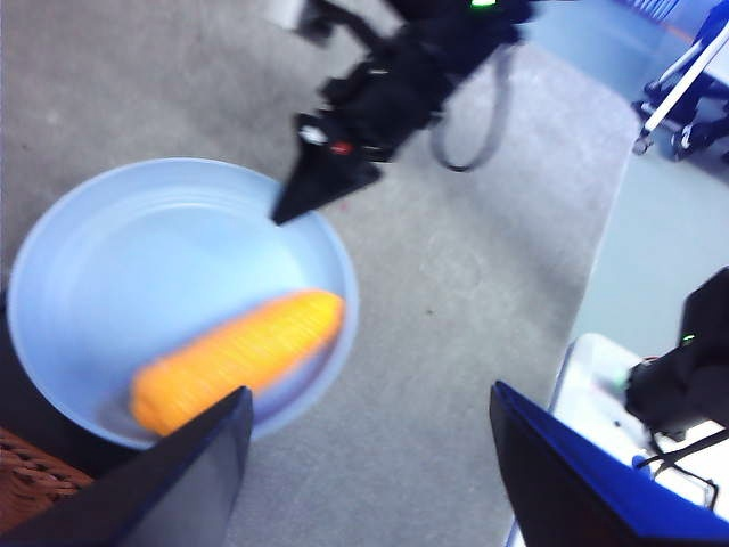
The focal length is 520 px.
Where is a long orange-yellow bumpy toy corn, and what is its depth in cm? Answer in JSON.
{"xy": [252, 350], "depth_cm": 34.7}
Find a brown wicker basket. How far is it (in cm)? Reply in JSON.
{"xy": [37, 479], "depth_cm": 26.6}
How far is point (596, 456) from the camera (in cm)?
8.6
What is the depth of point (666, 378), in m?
0.433
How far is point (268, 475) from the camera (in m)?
0.362
